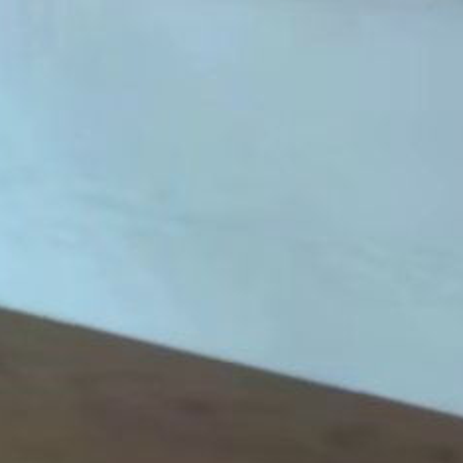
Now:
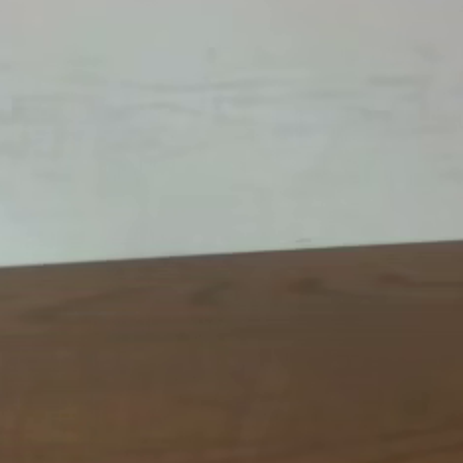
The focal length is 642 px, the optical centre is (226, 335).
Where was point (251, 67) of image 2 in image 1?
[445, 239]
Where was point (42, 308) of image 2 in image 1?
[191, 399]
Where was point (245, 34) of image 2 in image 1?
[449, 209]
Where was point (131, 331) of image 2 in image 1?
[266, 450]
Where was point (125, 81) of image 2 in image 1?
[325, 221]
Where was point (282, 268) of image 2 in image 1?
[421, 428]
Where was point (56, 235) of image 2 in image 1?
[220, 333]
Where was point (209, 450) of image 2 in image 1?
out of view
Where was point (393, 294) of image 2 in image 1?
out of view
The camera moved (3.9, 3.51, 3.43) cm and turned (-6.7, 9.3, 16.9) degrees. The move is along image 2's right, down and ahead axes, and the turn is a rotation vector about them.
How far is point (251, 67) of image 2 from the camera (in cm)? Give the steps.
Same point in image 1: (445, 239)
Lens distortion: small
With the camera's turn undone = (445, 239) rotated by (6.7, -9.3, -16.9) degrees = (292, 122)
Disparity in y = 122 - 67 = 55 px
Pixels from centre = 122 - 335 = -213 px
Depth = (focal length * move down - pixels from centre * move ahead) / disparity = (642 * 3.51 - (-213) * 3.43) / 55 = (2253.42 - (-730.59)) / 55 = 2984.01 / 55 = 54.3 cm
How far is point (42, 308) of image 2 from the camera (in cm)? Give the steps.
Same point in image 1: (191, 399)
Lens distortion: small
With the camera's turn undone = (191, 399) rotated by (6.7, -9.3, -16.9) degrees = (96, 348)
Disparity in x = 96 - 42 = 54 px
Pixels from centre = 96 - 226 = -130 px
Depth = (focal length * move right - pixels from centre * move ahead) / disparity = (642 * 3.9 - (-130) * 3.43) / 54 = (2503.8 - (-445.9)) / 54 = 2949.7 / 54 = 54.6 cm
